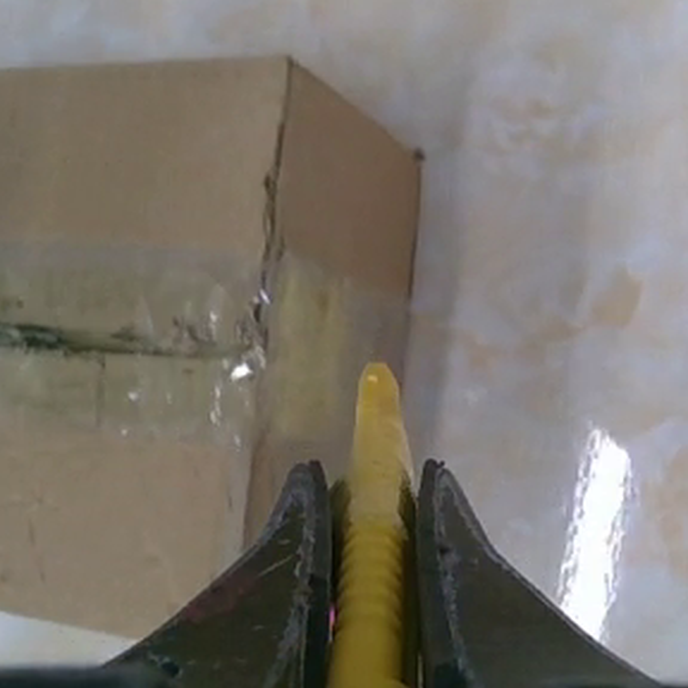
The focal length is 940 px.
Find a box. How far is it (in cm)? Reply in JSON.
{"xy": [10, 335], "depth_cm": 28.6}
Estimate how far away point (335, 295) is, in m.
0.282
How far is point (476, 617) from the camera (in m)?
0.089
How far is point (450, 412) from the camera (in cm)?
33.9
